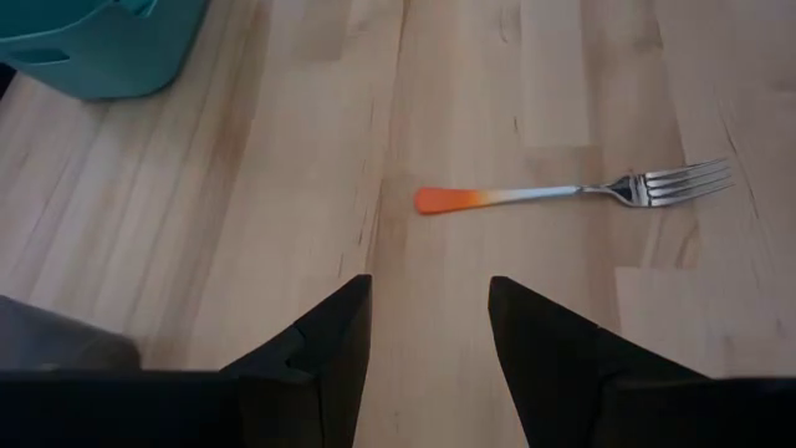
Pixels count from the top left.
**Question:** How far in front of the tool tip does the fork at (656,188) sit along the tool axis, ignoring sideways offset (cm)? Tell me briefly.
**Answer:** That'd be 13.0 cm.

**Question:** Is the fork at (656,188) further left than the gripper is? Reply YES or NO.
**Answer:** NO

